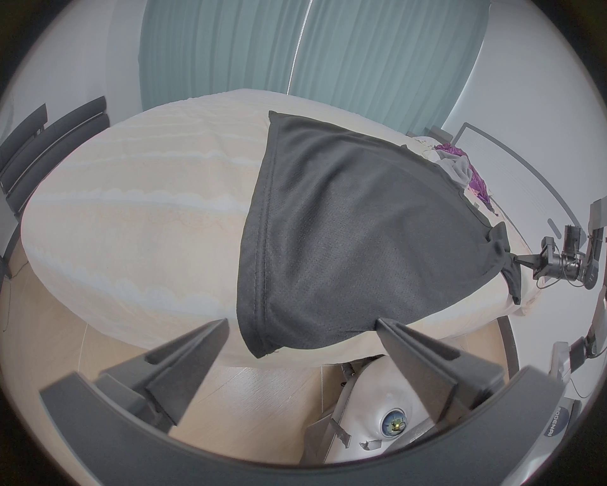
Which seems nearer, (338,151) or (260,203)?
(260,203)

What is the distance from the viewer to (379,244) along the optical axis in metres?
0.124

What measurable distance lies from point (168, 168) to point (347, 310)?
204mm

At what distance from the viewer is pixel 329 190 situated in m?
0.150

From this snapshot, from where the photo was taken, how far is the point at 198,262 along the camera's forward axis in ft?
0.293

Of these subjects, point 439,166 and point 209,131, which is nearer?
point 209,131

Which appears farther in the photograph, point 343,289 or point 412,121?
point 412,121

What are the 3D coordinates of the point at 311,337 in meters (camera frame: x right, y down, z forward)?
(0.005, 0.055, 0.087)

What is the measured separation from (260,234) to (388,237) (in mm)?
104

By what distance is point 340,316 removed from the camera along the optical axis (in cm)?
9.3

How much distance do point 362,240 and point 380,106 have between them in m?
1.841

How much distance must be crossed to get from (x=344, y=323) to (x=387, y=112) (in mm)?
1943

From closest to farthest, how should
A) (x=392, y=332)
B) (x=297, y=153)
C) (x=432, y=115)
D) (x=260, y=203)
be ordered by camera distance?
(x=392, y=332)
(x=260, y=203)
(x=297, y=153)
(x=432, y=115)

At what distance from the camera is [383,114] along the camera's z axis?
1.264m

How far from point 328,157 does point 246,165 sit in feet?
0.350

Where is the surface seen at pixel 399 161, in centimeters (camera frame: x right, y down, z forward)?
(22.3, -18.7, 32.2)

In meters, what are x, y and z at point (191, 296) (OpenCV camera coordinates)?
(-0.066, 0.031, 0.082)

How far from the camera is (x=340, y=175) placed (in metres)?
0.175

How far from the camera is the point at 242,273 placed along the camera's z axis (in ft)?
0.303

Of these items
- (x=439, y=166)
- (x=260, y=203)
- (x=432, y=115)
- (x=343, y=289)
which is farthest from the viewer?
(x=432, y=115)

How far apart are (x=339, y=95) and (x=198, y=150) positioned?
1.638 meters

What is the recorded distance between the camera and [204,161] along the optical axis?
14.4cm

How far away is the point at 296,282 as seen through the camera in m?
0.096
